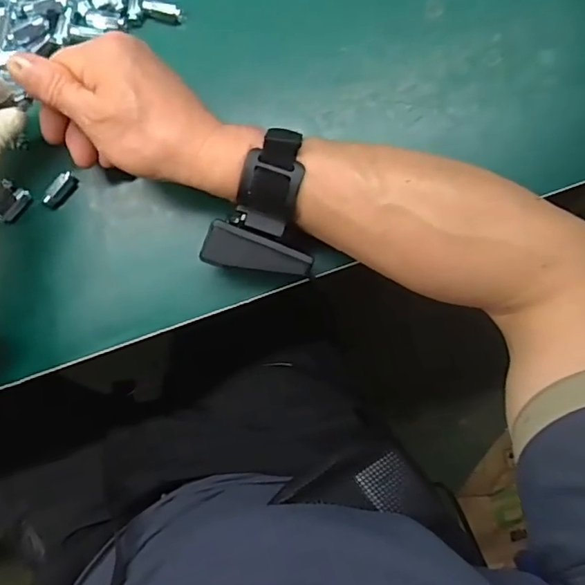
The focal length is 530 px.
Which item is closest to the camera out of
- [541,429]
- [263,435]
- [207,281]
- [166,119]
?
[541,429]

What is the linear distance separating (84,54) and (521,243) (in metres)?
0.279

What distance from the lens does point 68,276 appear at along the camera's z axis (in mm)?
388

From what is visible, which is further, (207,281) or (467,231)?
(207,281)

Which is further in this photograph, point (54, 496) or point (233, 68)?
point (54, 496)

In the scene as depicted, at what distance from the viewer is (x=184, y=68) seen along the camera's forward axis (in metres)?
0.392

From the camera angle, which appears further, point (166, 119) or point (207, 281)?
point (207, 281)

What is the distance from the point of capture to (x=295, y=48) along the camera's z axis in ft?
1.265

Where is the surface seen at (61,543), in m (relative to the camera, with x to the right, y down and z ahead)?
(-0.233, 0.254, 0.533)

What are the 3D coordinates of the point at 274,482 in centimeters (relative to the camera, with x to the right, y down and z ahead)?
(-1.7, 17.1, 47.7)

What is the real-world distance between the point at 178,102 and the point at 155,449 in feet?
1.144

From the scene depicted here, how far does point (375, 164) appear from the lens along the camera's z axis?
317 millimetres

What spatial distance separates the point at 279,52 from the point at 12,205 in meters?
0.222

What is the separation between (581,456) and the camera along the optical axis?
255 mm

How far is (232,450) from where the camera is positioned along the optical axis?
1.684ft

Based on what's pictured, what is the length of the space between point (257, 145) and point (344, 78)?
4.49 inches

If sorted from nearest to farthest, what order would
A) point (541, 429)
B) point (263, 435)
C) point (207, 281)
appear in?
point (541, 429) → point (207, 281) → point (263, 435)

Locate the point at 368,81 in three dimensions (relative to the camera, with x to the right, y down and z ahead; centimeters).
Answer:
(5.5, -15.2, 38.2)

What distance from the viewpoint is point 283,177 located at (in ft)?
1.022

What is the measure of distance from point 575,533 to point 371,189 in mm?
203

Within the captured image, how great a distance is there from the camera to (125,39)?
0.314 meters

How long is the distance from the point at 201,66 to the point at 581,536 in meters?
0.375

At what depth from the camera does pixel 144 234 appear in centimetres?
38.4
